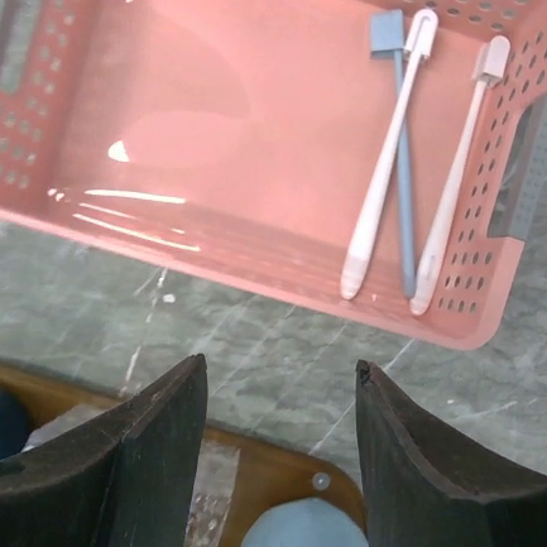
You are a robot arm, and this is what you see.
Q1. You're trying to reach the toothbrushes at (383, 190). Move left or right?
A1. right

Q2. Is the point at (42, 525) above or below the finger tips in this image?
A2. below

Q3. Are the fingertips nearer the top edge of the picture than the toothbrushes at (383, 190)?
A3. no

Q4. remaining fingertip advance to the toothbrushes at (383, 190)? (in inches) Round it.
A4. 8

